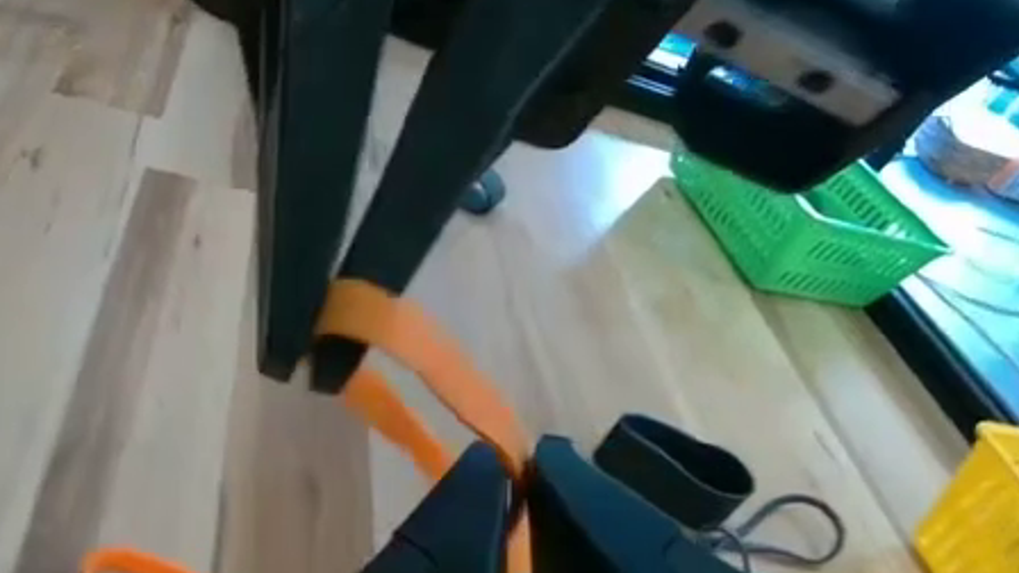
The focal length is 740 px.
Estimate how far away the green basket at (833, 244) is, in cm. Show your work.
True size ≈ 12.9 cm
Opposite edges: (708, 224), (942, 241)
Size in pixels = sqrt((942 - 708)^2 + (241 - 224)^2) = 235 px
Distance from the camera = focal length * true size / size in pixels = 740 * 12.9 / 235 = 40.6 cm
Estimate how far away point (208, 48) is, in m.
0.385
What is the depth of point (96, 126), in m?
0.302
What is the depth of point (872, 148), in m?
0.137
